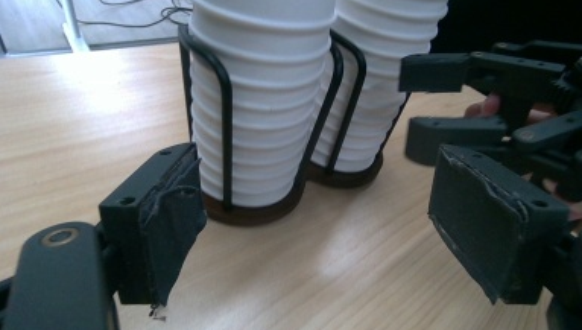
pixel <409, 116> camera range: 17 inches
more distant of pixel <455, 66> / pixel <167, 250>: Pixel <455, 66>
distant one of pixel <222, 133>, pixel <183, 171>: Pixel <222, 133>
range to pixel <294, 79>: 7 inches
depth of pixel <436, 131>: 6 inches
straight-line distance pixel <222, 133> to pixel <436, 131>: 5 inches
